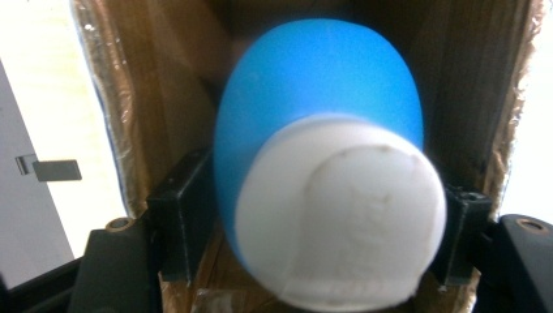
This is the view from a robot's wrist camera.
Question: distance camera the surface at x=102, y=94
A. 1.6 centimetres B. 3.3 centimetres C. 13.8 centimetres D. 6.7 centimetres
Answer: D.

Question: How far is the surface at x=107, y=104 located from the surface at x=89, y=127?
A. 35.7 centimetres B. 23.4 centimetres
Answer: B.

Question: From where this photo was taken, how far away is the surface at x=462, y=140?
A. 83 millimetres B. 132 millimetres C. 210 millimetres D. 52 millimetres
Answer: A.

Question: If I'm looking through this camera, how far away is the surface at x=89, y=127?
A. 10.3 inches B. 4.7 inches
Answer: A.

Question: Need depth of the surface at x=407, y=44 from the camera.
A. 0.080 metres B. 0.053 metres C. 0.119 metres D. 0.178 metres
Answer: C.

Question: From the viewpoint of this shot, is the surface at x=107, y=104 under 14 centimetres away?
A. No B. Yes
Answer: B.

